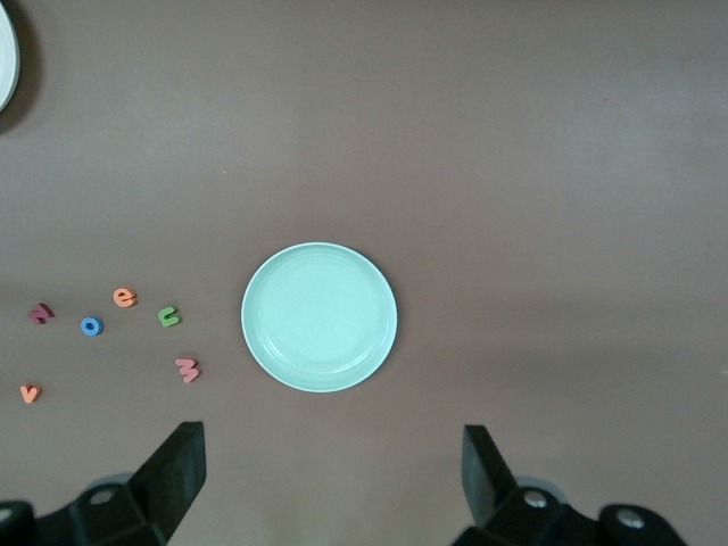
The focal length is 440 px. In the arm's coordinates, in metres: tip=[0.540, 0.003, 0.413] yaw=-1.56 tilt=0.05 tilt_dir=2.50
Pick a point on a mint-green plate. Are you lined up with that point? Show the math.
Mint-green plate: at (319, 319)
Where the gripper would land: (364, 273)
Error right in the picture ~ -0.061 m
Error up in the picture ~ -0.061 m
Picture right, in the arm's axes = (cos(yaw), sin(yaw)) = (cos(-1.56), sin(-1.56)) = (0.011, -1.000)
Picture up, in the arm's axes = (-sin(yaw), cos(yaw)) = (1.000, 0.011)
Move = error right * picture right + error up * picture up = -0.061 * (0.011, -1.000) + (-0.061) * (1.000, 0.011) = (-0.062, 0.060) m
New position = tip + move = (0.540, 0.003) + (-0.062, 0.060) = (0.478, 0.063) m
Length of the move = sqrt((-0.062)**2 + 0.060**2) = 0.086 m
Lined up (within 0.02 m)? 0.086 >= 0.02, so no
